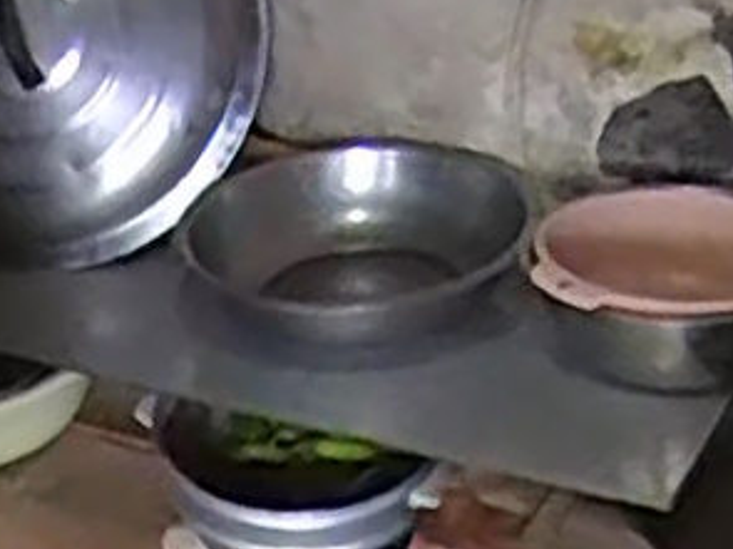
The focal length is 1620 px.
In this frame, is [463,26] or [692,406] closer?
[692,406]

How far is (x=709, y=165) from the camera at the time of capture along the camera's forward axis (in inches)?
53.89

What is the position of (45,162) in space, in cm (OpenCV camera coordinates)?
(-28.6, -10.0, 142.7)

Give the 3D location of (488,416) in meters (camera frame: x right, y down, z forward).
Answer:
(0.090, 0.107, 1.247)

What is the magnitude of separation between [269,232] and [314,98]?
0.583 ft

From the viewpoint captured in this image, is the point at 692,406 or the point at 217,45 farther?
the point at 217,45

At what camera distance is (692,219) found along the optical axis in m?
1.306

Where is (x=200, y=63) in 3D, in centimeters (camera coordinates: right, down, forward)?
(-15.3, -19.5, 148.2)

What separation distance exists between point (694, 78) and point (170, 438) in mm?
541

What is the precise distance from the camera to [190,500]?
134.9cm

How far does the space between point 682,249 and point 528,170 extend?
6.95 inches

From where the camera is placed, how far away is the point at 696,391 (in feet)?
4.039

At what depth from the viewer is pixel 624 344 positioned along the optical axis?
1244 millimetres

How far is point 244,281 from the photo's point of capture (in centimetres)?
143.0

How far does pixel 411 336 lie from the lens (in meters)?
1.273

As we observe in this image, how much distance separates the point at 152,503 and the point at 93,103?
0.376 meters

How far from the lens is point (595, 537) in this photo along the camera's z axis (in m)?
1.088

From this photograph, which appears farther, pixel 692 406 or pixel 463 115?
pixel 463 115

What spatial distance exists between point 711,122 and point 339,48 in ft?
1.140

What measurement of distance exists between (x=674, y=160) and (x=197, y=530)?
50.4 centimetres

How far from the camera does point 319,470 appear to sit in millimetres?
1425
